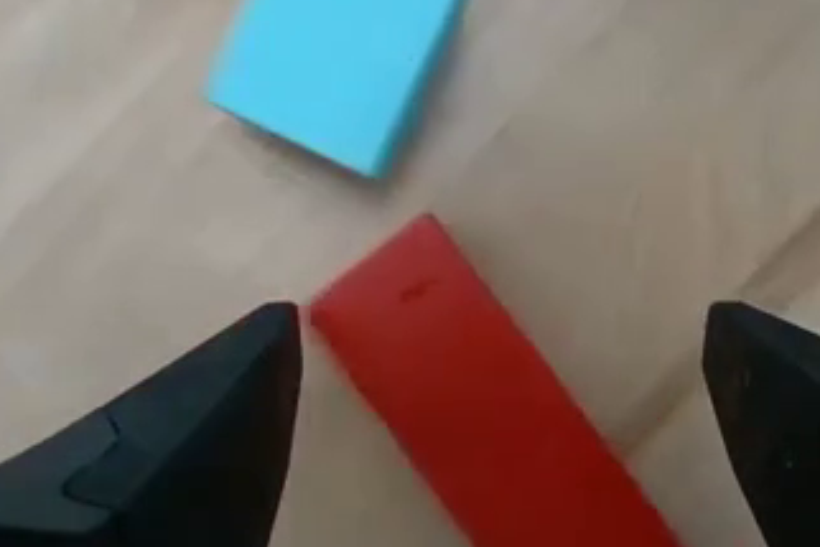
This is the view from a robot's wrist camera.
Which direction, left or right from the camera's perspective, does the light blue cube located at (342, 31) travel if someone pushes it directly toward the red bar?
right
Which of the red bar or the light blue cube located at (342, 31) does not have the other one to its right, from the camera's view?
the red bar
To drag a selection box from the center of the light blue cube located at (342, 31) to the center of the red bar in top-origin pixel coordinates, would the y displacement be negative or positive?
positive
